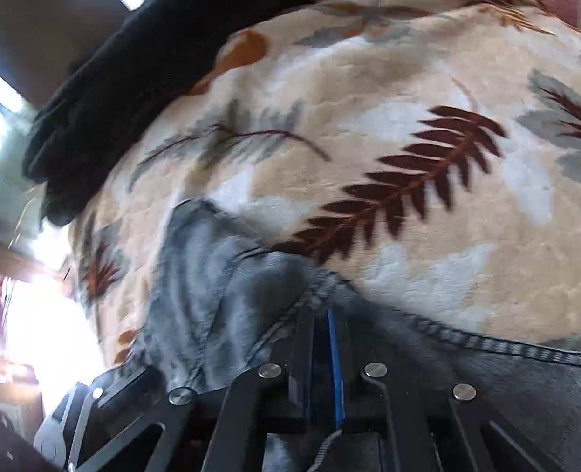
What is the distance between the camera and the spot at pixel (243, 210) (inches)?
The camera is 7.8 in from the spot at pixel (243, 210).
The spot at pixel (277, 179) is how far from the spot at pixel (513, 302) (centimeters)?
It's about 16.8 cm.
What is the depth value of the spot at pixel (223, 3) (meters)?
About 0.269 m from the camera.
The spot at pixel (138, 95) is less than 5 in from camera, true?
no
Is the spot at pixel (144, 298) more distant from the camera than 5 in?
yes
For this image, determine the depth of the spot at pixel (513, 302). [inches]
4.6 in or so.
